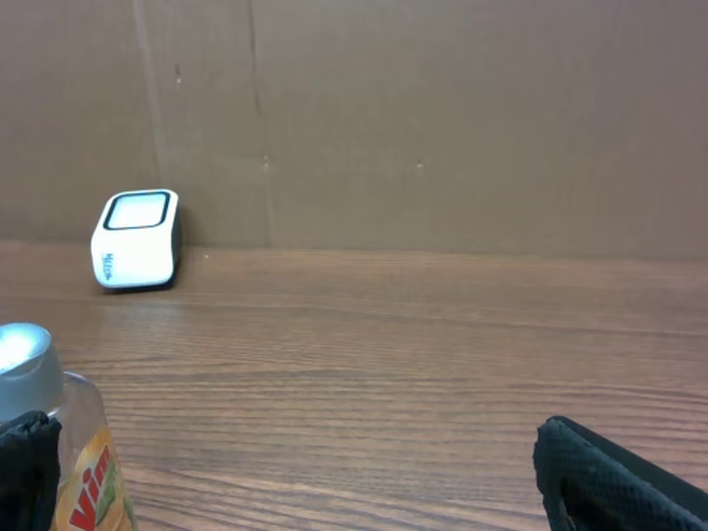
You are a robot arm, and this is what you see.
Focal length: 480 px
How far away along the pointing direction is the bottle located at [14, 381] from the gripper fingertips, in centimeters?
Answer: 6.4
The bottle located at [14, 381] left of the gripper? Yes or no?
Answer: Yes.
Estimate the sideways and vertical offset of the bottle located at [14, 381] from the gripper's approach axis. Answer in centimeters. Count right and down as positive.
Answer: [-10.5, 3.7]
